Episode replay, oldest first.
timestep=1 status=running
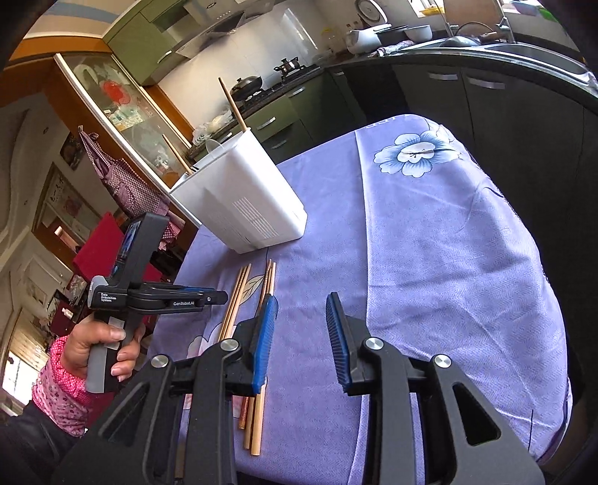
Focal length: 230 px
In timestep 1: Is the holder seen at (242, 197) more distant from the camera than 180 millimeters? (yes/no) yes
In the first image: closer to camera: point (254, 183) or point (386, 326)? point (386, 326)
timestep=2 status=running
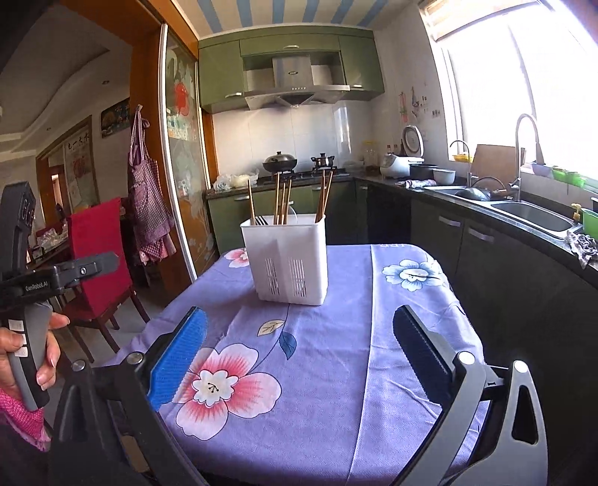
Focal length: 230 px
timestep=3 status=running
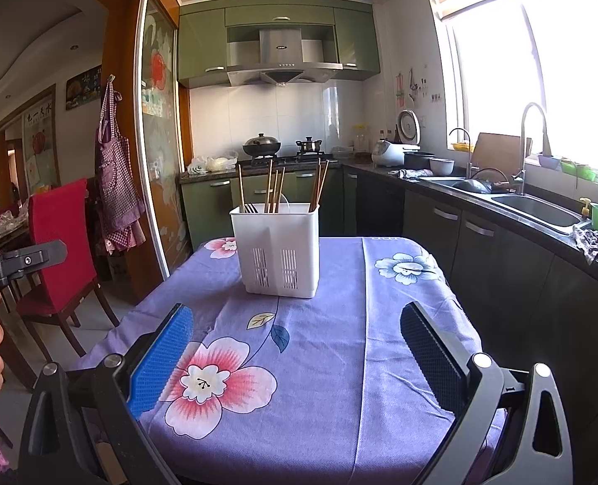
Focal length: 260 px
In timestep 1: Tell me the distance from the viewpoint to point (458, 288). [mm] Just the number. 164
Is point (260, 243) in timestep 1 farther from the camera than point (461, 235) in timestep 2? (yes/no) no
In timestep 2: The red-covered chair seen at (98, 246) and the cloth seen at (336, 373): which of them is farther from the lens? red-covered chair
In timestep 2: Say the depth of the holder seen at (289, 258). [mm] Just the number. 389
